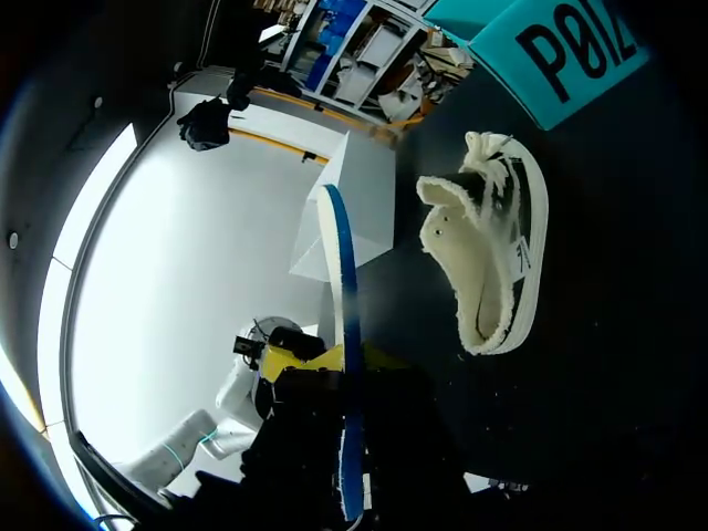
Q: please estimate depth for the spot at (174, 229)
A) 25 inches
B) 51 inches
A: B)
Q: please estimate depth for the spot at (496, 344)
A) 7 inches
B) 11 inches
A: A)
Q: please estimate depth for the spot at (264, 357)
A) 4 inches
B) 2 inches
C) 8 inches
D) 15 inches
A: C)
